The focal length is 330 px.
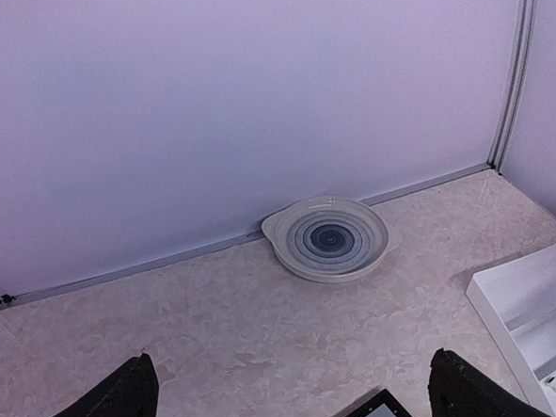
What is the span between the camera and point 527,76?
0.564 meters

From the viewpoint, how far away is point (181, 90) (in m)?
0.414

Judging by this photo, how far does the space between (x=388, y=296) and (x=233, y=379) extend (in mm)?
238

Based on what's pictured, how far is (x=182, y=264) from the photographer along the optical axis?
1.695ft

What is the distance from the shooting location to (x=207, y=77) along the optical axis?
0.417 metres

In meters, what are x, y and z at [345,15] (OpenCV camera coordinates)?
(0.097, -0.281, 0.421)

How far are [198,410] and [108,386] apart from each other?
31.9 centimetres

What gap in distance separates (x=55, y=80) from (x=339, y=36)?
39.8 centimetres

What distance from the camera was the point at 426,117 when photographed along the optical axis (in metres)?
0.581

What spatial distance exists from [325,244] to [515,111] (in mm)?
575

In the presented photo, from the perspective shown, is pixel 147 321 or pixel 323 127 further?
pixel 323 127

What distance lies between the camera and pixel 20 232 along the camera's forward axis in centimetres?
43.2

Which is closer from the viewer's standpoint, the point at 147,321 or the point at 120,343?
the point at 120,343

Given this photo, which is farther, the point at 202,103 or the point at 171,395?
the point at 202,103

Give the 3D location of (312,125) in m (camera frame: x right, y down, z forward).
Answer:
(0.055, -0.131, 0.514)

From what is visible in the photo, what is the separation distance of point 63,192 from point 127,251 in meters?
0.154

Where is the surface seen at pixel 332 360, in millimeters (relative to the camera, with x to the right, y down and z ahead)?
(66, 185, 372)

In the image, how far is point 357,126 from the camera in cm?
54.3

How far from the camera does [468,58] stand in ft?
1.740

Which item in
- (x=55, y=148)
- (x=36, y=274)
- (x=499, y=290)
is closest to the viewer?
(x=55, y=148)

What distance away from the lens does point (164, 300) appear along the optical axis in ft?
1.507

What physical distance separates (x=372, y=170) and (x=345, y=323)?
1.022 ft

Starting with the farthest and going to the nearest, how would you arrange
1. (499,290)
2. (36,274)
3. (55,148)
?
(36,274)
(499,290)
(55,148)
